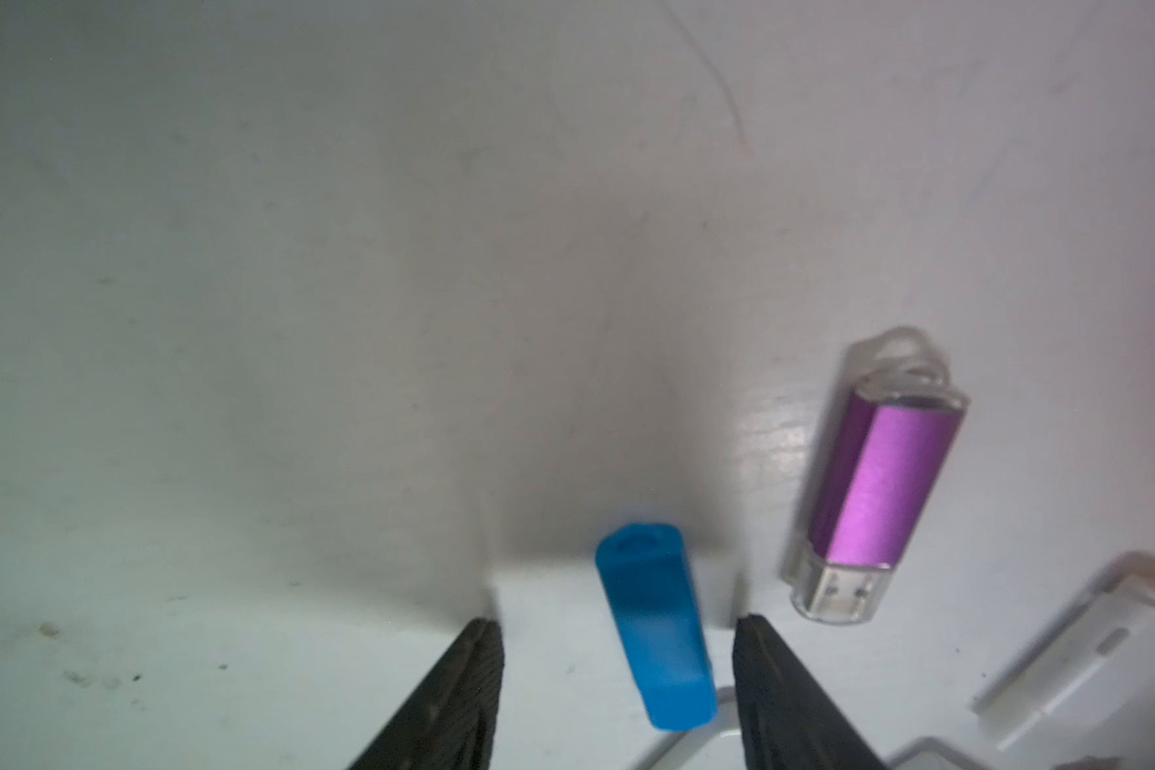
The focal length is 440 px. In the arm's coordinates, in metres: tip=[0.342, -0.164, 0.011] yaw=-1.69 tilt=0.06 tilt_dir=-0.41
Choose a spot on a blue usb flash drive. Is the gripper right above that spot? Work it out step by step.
Blue usb flash drive: pixel (653, 627)
Where the gripper would land: (624, 638)
Offset right in the picture ≈ 0.005 m
Offset up in the picture ≈ 0.007 m
Picture right, in the arm's axes = (cos(yaw), sin(yaw)) = (cos(-1.69), sin(-1.69)) = (-0.119, -0.993)
Picture up, in the arm's axes = (-sin(yaw), cos(yaw)) = (0.993, -0.119)
Move = offset right × picture right + offset up × picture up = 0.005 × (-0.119, -0.993) + 0.007 × (0.993, -0.119) = (0.006, -0.006) m
Target = tip + move = (0.342, -0.164) + (0.006, -0.006) = (0.348, -0.170) m
Length of the move = √(0.006² + (-0.006)²) = 0.008 m
Lined up (within 0.02 m)? 0.008 < 0.02, so yes
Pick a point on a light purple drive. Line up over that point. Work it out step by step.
Light purple drive: pixel (879, 476)
Where the gripper would land: (624, 638)
Offset right in the picture ≈ 0.043 m
Offset up in the picture ≈ 0.041 m
Picture right, in the arm's axes = (cos(yaw), sin(yaw)) = (cos(-1.69), sin(-1.69)) = (-0.119, -0.993)
Picture up, in the arm's axes = (-sin(yaw), cos(yaw)) = (0.993, -0.119)
Move = offset right × picture right + offset up × picture up = 0.043 × (-0.119, -0.993) + 0.041 × (0.993, -0.119) = (0.036, -0.048) m
Target = tip + move = (0.342, -0.164) + (0.036, -0.048) = (0.378, -0.212) m
Length of the move = √(0.036² + (-0.048)²) = 0.060 m
Lined up already (within 0.02 m)? 0.060 ≥ 0.02, so no
